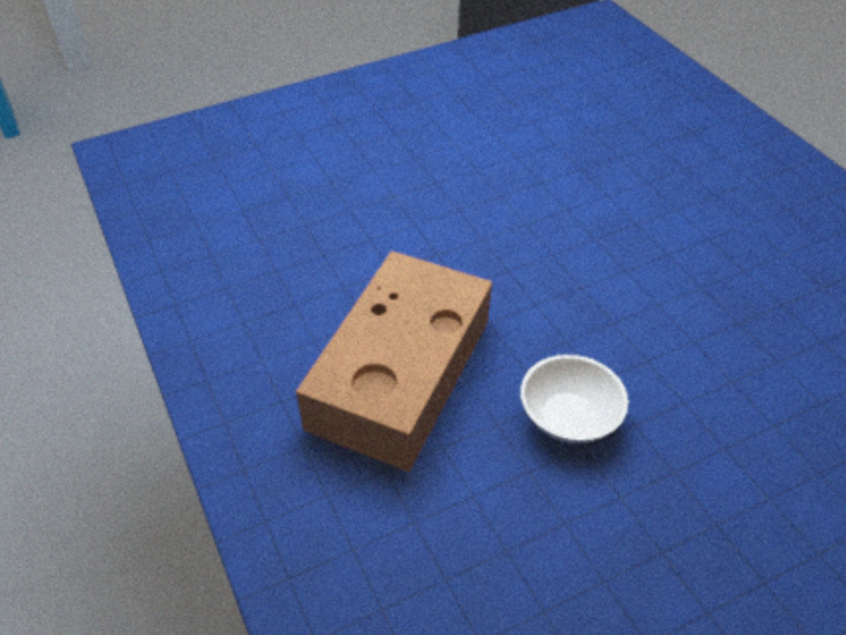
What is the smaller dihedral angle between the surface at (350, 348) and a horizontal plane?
0°
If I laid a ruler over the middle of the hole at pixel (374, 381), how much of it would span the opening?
4.1 cm
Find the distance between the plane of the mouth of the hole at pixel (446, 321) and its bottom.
1.2 cm
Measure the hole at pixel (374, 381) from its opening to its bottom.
1.2 cm
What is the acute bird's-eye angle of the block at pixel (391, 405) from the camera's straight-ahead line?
23°
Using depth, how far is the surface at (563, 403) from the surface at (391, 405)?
17.6 cm
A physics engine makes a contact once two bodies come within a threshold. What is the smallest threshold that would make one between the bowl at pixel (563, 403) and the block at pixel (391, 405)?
6.4 cm
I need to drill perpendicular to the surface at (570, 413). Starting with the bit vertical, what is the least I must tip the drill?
0°
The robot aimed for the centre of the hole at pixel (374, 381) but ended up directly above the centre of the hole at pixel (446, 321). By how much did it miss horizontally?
9.7 cm
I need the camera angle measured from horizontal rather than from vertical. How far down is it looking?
48°
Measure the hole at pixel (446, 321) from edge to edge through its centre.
3.1 cm
